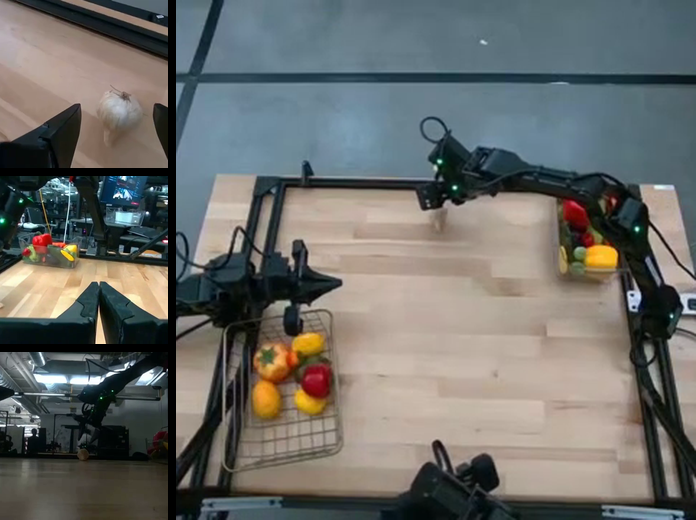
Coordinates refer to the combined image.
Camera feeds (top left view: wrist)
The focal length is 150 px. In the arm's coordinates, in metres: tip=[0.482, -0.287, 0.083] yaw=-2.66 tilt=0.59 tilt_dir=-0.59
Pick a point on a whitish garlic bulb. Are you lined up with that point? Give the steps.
Whitish garlic bulb: at (119, 114)
Where the gripper would land: (127, 110)
Error right in the image ~ -0.008 m
Error up in the image ~ -0.004 m
Image right, in the arm's axes = (cos(yaw), sin(yaw)) = (cos(-2.66), sin(-2.66)) = (-0.886, -0.463)
Image up, in the arm's axes = (-sin(yaw), cos(yaw)) = (0.463, -0.886)
Move = error right * image right + error up * image up = -0.008 * (-0.886, -0.463) + (-0.004) * (0.463, -0.886) = (0.005, 0.007) m
New position = tip + move = (0.482, -0.287) + (0.005, 0.007) = (0.487, -0.280) m
Distance to move = sqrt(0.005**2 + 0.007**2) = 0.009 m
Lined up (within 0.02 m)? 0.009 < 0.02, so yes
